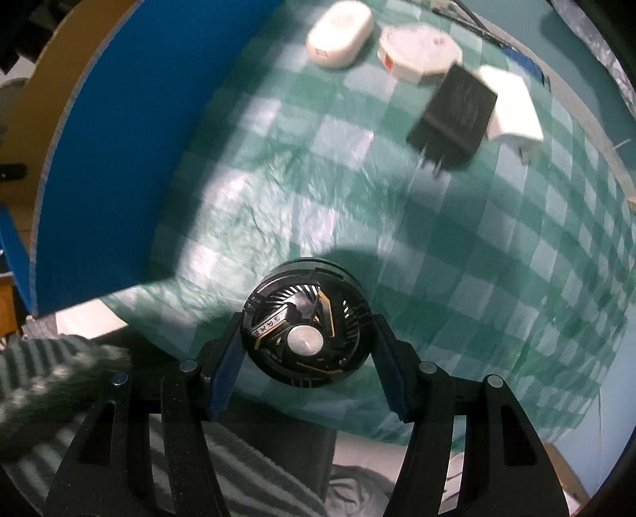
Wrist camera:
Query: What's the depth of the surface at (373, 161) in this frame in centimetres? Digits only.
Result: 14.9
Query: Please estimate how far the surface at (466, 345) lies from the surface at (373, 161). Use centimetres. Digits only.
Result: 15.5
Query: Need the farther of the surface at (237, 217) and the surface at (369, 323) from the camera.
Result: surface at (237, 217)
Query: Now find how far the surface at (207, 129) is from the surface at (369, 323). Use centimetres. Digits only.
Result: 17.3
